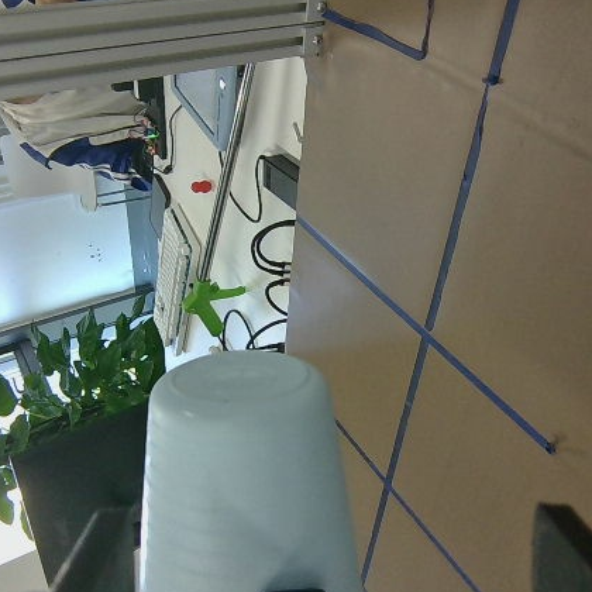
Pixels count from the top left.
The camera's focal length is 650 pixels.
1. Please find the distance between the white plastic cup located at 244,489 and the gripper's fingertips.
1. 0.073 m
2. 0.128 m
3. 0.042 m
3.
